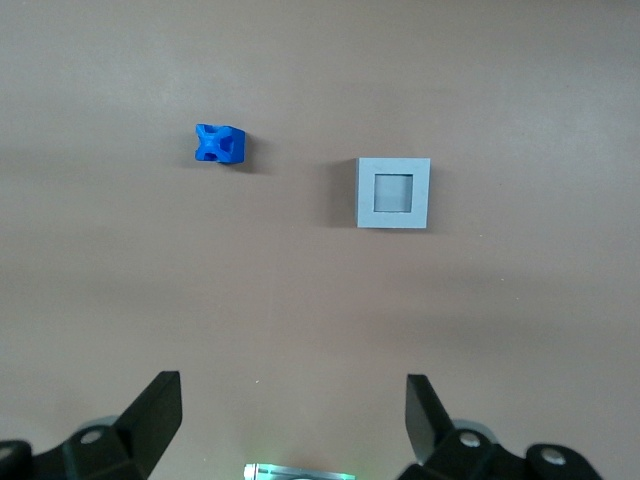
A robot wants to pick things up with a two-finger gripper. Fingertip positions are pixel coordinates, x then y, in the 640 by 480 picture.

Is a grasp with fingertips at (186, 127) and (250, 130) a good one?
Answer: Yes

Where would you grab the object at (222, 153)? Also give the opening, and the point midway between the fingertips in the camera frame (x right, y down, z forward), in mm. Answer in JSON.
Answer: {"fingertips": [[212, 115], [221, 171]], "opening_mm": 73, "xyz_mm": [-142, -128, 510]}

